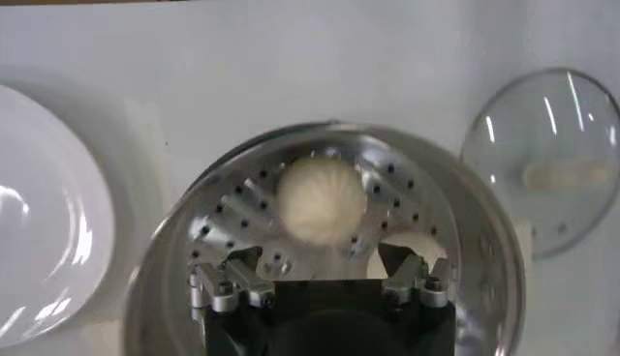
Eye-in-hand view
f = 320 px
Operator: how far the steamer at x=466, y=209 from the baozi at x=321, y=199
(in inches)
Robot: 5.1 inches
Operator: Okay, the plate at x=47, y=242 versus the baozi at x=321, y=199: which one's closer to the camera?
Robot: the baozi
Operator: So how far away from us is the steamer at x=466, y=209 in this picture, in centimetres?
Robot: 27.5 centimetres
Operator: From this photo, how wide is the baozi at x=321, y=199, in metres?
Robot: 0.072 metres
